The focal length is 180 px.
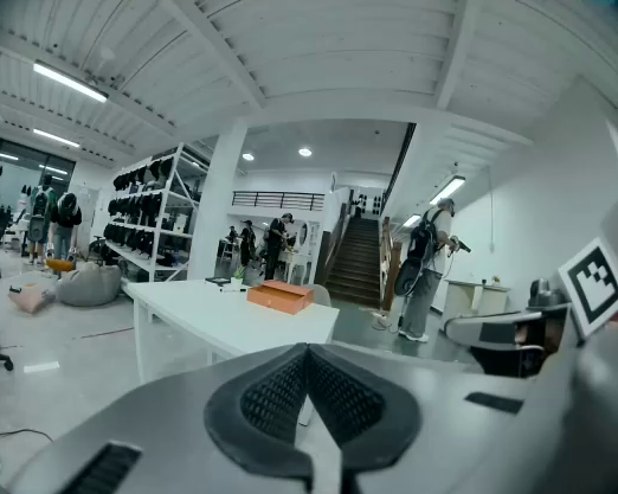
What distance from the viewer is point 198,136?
240.4 cm

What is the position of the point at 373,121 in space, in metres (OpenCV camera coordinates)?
(2.172, -4.247, 5.190)

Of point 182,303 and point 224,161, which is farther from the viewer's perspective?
point 224,161

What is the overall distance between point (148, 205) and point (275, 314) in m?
1.937

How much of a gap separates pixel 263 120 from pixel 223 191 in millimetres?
1082

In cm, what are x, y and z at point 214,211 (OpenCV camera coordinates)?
(-113.5, -43.9, 199.7)

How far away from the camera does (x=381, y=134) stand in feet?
18.332

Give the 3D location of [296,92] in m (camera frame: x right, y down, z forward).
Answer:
(-0.143, -1.889, 1.813)

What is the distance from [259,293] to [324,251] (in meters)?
2.825

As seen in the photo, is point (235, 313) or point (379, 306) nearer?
point (235, 313)

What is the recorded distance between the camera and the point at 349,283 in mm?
3899

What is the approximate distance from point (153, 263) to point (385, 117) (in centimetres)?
296.3

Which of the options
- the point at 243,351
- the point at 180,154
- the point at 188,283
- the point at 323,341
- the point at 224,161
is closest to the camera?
the point at 243,351

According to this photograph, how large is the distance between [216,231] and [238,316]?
5.862 feet

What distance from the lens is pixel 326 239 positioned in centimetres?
353.3

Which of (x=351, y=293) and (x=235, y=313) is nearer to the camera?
(x=235, y=313)

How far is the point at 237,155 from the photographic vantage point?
215.8cm

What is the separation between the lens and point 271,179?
26.710 ft

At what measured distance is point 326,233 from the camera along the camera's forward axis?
353.9 centimetres

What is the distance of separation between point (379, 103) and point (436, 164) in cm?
165.0

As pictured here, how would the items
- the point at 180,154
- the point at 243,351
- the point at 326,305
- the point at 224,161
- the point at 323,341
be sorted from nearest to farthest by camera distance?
the point at 243,351, the point at 323,341, the point at 326,305, the point at 180,154, the point at 224,161

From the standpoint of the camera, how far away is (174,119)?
222.3cm

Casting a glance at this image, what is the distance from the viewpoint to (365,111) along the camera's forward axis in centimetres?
168.2
